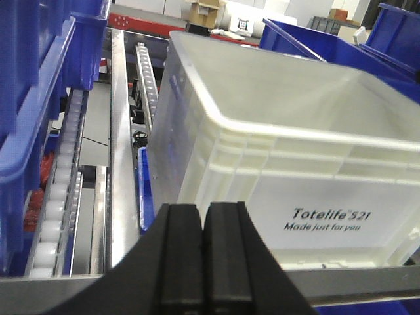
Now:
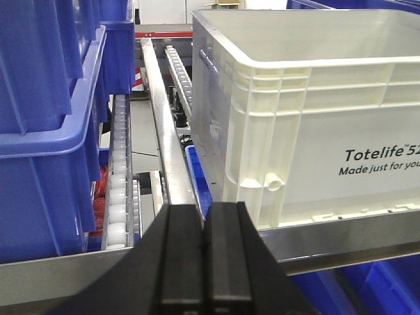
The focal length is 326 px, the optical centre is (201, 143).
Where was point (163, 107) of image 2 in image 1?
[122, 115]
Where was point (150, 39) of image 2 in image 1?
[122, 31]
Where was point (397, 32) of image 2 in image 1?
[359, 90]
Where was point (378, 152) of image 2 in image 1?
[323, 213]
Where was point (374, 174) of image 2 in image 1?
[316, 232]
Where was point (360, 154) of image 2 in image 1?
[307, 213]
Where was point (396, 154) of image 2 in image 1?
[339, 217]
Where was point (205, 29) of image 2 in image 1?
[180, 61]
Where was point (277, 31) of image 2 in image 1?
[251, 68]
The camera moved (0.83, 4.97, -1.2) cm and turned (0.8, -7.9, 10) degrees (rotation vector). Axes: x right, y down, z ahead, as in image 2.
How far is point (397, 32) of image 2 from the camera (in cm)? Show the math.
Match in image 1: (359, 90)
Lens distortion: small
With the camera's turn undone = (359, 90) rotated by (-0.8, 7.9, -10) degrees = (405, 58)
Shift in y = 58 - 32 = 26 px
Pixels from centre = 58 - 143 = -85 px
Depth = (focal length * move down - pixels from centre * move ahead) / shift = (326 * 4.97 - (-85) * (-1.2)) / 26 = (1620.22 - 102) / 26 = 1518.22 / 26 = 58.4 cm
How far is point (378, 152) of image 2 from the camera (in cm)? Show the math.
Match in image 1: (323, 213)
Lens distortion: small
With the camera's turn undone = (323, 213) rotated by (-0.8, 7.9, -10) degrees = (389, 195)
Shift in y = 195 - 152 = 43 px
Pixels from centre = 195 - 143 = 52 px
Depth = (focal length * move down - pixels from centre * move ahead) / shift = (326 * 4.97 - 52 * (-1.2)) / 43 = (1620.22 - (-62.4)) / 43 = 1682.62 / 43 = 39.1 cm
